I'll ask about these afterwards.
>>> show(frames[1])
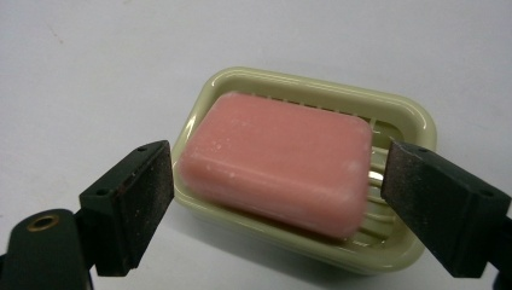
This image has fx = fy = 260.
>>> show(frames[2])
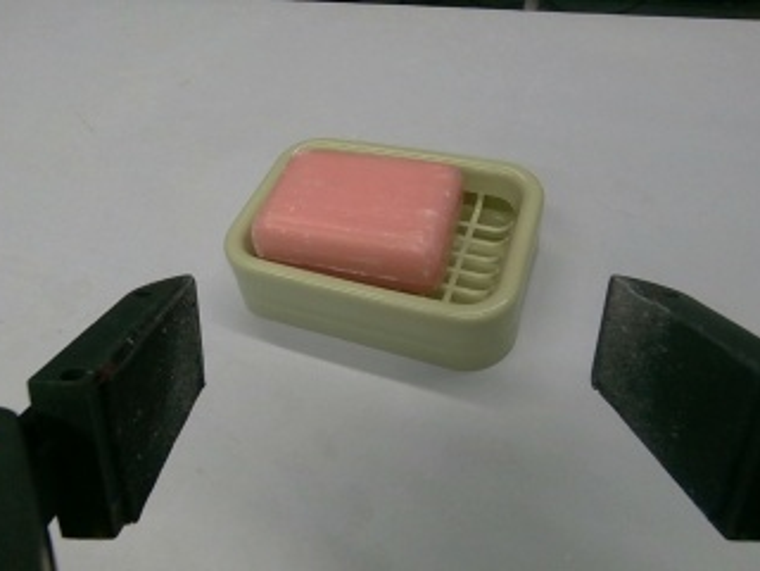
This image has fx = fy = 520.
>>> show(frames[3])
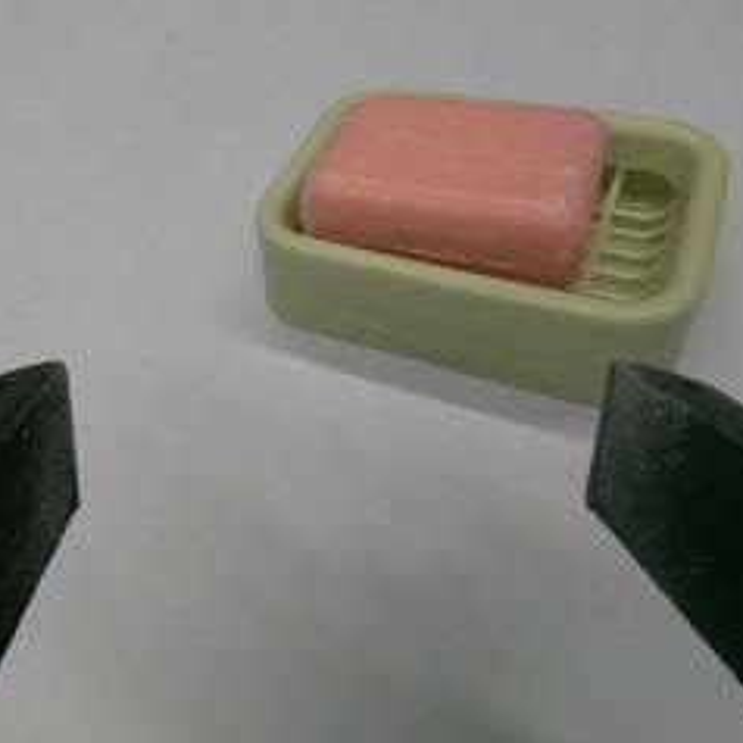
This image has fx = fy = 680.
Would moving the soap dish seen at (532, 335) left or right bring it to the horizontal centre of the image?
left

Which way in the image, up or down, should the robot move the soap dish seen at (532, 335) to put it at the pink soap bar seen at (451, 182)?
up

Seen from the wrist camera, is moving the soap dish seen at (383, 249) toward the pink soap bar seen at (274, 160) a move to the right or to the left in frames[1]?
left

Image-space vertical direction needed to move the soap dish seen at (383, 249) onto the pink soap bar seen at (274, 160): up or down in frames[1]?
up

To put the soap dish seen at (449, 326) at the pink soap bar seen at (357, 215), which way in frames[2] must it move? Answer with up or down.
up

